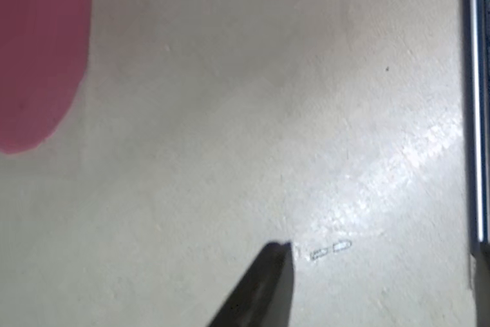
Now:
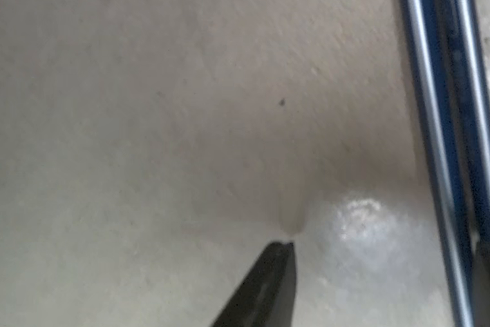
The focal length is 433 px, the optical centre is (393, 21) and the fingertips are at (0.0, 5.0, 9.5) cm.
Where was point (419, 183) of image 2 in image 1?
[459, 127]
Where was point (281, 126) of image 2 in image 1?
[384, 83]
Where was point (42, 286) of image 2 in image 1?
[209, 177]
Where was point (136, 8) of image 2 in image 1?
[313, 4]
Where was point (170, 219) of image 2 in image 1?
[305, 136]
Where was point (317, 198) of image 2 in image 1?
[397, 130]
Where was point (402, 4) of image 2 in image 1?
[464, 18]
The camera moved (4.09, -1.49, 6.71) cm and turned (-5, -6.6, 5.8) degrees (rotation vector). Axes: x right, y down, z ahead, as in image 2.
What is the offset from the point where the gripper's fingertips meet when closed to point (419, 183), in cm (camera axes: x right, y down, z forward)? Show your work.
Match in image 1: (459, 127)
Lens distortion: small
Without the rotation = (459, 127) rotated by (5, 6.6, -5.8) degrees = (518, 80)
Disparity in y = 80 − 183 = -103 px
Pixels from centre = 80 − 21 = 59 px
Depth = (focal length × move down − pixels from centre × move ahead) ÷ disparity = (433 × (-1.49) − 59 × 6.71) ÷ (-103) = (-645.17 − 395.89) ÷ (-103) = -1041.06 ÷ (-103) = 10.1 cm
Right of the camera ≈ 0.6 cm
Down from the camera ≈ 3.5 cm
Offset = (right, down, depth) − fingertips = (0.6, 3.5, 10.1) − (0.0, 5.0, 9.5) = (0.6, -1.5, 0.6) cm
Is that point where the fingertips would close? maybe
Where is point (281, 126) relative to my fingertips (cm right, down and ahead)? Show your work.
Match in image 1: (384, 83)
Lens distortion: small
Without the rotation = (384, 83) rotated by (5, 6.6, -5.8) degrees = (438, 43)
Disparity in x = 438 − 281 = 157 px
Pixels from centre = 438 − 393 = 45 px
Depth = (focal length × move right − pixels from centre × move ahead) ÷ disparity = (433 × 4.09 − 45 × 6.71) ÷ 157 = (1770.97 − 301.95) ÷ 157 = 1469.02 ÷ 157 = 9.4 cm
Right of the camera ≈ -2.4 cm
Down from the camera ≈ 2.1 cm
Offset = (right, down, depth) − fingertips = (-2.4, 2.1, 9.4) − (0.0, 5.0, 9.5) = (-2.4, -2.9, -0.1) cm
Is that point where the fingertips would close? no
